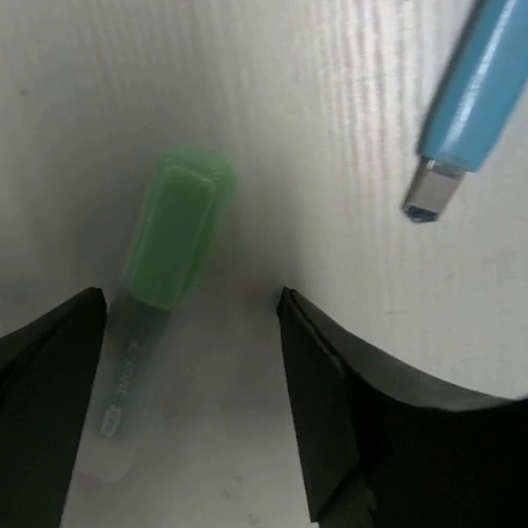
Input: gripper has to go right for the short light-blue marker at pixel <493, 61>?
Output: yes
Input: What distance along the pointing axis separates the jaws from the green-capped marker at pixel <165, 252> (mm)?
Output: Looks like 6 mm.
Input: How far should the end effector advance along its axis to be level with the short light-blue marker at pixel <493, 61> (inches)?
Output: Close to 1.1 in.
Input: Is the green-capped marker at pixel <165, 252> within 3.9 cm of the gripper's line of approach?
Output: yes
